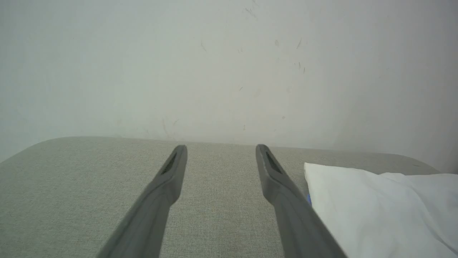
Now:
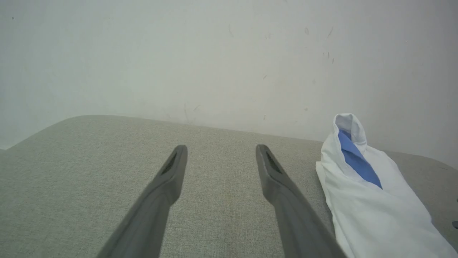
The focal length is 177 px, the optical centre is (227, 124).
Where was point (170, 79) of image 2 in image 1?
[145, 95]
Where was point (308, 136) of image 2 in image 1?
[288, 143]
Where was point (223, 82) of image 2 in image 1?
[200, 96]
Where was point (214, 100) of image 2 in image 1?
[192, 114]
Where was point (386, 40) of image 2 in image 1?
[351, 48]
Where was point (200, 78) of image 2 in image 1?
[177, 93]
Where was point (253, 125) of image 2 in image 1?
[233, 136]
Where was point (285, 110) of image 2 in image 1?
[264, 120]
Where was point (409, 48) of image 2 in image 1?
[373, 54]
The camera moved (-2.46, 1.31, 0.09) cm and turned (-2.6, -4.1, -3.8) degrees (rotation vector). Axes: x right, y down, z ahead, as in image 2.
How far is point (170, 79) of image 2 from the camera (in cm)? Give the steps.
Same point in image 1: (145, 95)
Lens distortion: small
Without the rotation = (145, 95) rotated by (2.6, 4.1, 3.8) degrees = (162, 83)
Shift in x = 162 - 170 = -8 px, too small to triangulate
Depth ≈ 53.4 cm
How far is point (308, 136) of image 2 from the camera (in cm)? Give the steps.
Same point in image 1: (288, 143)
Lens distortion: small
Without the rotation = (288, 143) rotated by (2.6, 4.1, 3.8) degrees = (301, 140)
Shift in x = 301 - 308 = -7 px, too small to triangulate
Depth ≈ 60.9 cm
